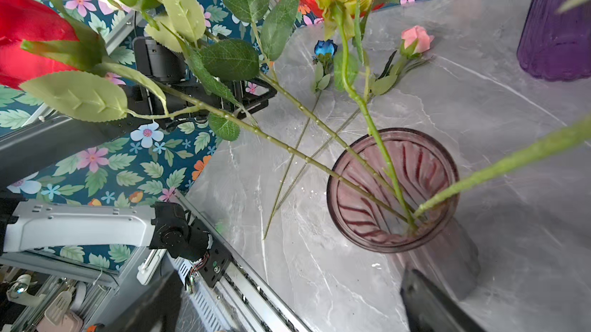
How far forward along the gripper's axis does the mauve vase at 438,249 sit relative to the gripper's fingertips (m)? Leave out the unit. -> 0.082
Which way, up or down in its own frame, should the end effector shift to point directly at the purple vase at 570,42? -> up
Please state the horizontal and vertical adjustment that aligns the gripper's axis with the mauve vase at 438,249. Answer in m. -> right by 0.127; down by 0.080
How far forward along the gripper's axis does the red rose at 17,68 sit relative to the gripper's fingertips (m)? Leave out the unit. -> 0.095
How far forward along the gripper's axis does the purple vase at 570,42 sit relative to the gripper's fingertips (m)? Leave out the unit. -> 0.257
